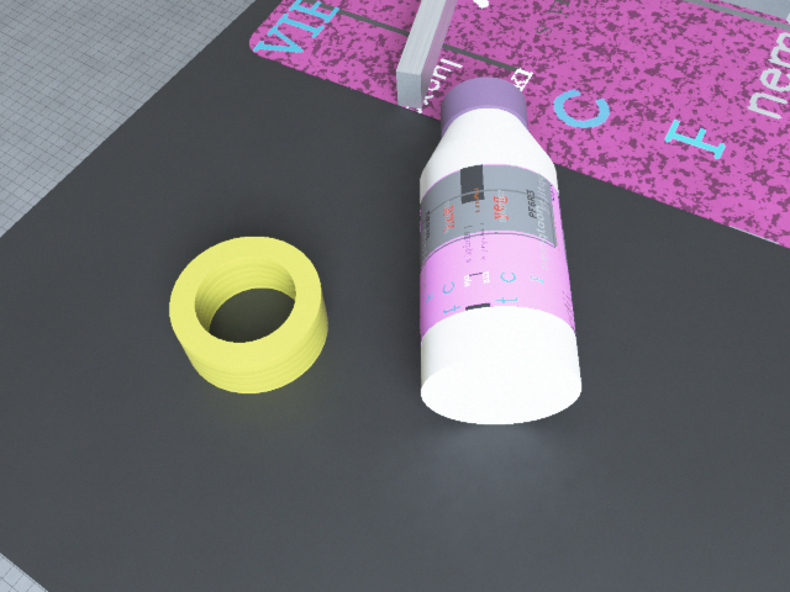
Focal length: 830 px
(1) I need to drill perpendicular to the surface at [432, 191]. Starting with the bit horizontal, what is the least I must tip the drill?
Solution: 34 deg.
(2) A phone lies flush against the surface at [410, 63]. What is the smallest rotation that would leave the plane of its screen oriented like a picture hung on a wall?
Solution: 90 deg.
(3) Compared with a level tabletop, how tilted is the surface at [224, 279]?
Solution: 90 deg.
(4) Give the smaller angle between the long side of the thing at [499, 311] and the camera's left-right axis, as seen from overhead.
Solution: 89 deg.
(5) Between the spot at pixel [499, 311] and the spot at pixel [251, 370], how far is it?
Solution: 8cm.
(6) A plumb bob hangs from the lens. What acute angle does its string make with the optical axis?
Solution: 32 deg.
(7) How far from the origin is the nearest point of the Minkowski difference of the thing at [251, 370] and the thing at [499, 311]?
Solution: 3cm.
